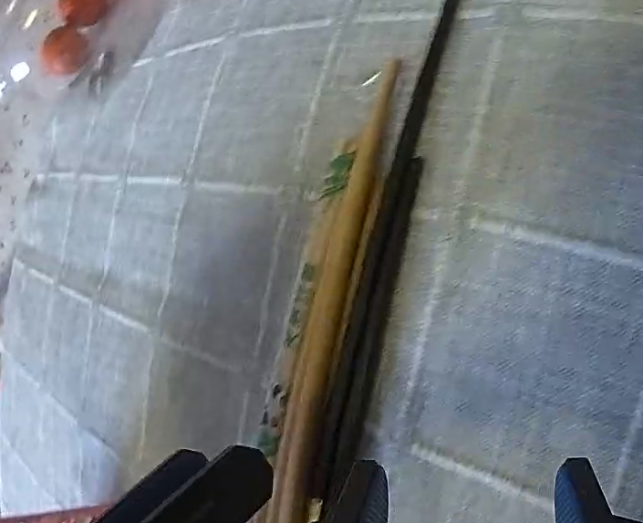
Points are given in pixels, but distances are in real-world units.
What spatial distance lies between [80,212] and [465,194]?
0.265 metres

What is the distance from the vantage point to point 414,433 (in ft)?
0.544

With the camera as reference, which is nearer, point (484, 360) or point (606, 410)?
point (606, 410)

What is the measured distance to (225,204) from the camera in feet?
0.782

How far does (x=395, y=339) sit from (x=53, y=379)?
0.270m

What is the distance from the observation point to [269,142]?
0.226m

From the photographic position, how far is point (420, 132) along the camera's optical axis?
0.589 feet

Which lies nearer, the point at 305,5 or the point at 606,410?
the point at 606,410

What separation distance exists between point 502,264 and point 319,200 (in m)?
0.075

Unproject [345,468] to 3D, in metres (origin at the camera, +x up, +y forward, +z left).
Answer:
(-0.069, 0.180, -0.006)

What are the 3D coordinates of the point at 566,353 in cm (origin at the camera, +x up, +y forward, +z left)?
(-2.4, 13.9, -6.5)

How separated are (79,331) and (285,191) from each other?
0.595 feet

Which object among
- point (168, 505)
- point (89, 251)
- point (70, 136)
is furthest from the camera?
point (70, 136)

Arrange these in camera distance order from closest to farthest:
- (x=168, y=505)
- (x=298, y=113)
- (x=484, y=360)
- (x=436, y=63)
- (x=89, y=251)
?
(x=168, y=505), (x=484, y=360), (x=436, y=63), (x=298, y=113), (x=89, y=251)

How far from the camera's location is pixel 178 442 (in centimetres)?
24.3

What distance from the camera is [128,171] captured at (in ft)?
0.991

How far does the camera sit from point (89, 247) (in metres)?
0.324

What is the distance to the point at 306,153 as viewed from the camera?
0.692 feet

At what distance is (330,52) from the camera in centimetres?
21.3

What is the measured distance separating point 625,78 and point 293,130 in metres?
0.124

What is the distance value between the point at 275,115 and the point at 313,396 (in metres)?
0.113

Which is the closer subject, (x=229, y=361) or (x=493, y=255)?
(x=493, y=255)

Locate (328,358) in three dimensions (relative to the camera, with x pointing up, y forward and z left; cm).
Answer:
(-3.2, 18.6, -0.2)
